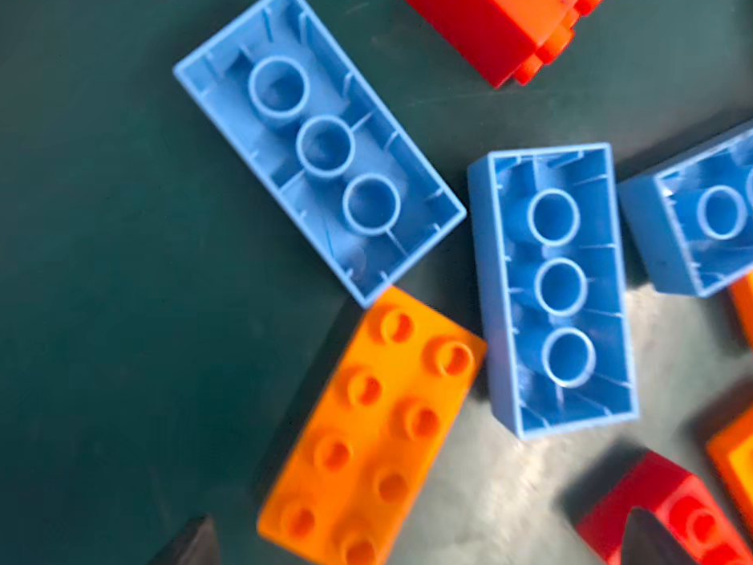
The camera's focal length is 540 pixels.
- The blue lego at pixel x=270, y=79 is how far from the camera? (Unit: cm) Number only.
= 12.3
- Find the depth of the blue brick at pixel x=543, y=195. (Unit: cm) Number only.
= 13.2
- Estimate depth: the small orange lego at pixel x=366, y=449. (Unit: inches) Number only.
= 5.2
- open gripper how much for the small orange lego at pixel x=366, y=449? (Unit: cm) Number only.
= 3.1
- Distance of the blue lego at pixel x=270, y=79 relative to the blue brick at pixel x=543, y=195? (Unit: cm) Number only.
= 7.0
